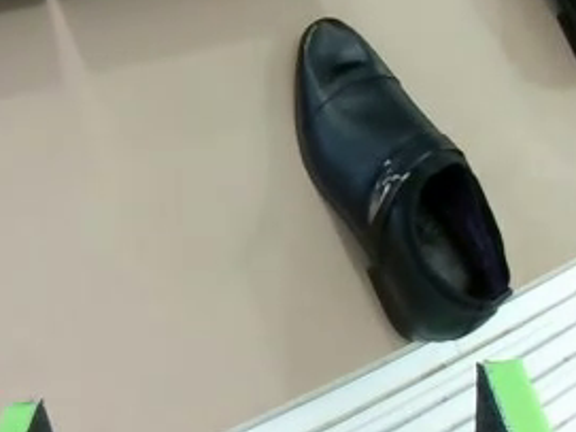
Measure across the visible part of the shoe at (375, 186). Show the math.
Physical size ≈ 10.4 cm
Edge pixels: (333, 210), (452, 144)
Size in pixels = √((452 - 333)² + (210 - 144)²) = 136 px
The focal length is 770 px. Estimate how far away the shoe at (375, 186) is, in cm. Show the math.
Depth = focal length × physical size / size in pixels = 770 × 10.4 / 136 = 58.9 cm
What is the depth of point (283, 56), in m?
0.63
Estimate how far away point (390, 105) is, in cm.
58.2
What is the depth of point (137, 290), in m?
0.53
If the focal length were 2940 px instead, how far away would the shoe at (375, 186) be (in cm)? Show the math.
Depth = focal length × physical size / size in pixels = 2940 × 10.4 / 136 = 224.8 cm
